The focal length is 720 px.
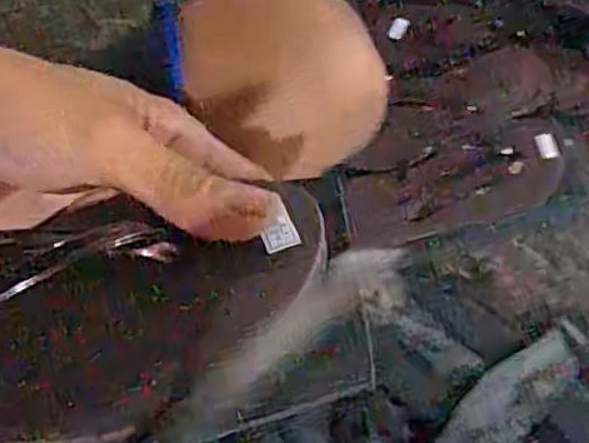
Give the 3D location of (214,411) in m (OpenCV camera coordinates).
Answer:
(-0.067, 0.158, 0.612)

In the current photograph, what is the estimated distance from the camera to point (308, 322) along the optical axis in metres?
0.648

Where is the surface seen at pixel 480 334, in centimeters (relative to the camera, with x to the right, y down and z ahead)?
(17.0, 10.2, 66.9)

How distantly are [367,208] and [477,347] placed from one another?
16.0 centimetres

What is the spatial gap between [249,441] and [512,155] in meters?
0.356

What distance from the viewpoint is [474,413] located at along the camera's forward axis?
24.98 inches

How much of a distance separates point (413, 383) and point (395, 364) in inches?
0.85

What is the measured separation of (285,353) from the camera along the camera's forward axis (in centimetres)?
63.8

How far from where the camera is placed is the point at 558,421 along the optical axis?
2.091 ft

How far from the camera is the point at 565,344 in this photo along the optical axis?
0.659 meters

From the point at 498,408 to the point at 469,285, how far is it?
0.111m

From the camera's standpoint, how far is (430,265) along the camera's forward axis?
2.240 ft

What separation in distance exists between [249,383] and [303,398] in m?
0.048

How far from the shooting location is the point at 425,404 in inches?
25.21

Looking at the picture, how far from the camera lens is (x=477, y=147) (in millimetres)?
689

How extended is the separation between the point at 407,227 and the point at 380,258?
0.039 m

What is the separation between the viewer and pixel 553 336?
66.3 centimetres

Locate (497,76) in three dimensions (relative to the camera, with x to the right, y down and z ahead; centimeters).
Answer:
(19.8, -14.1, 69.9)
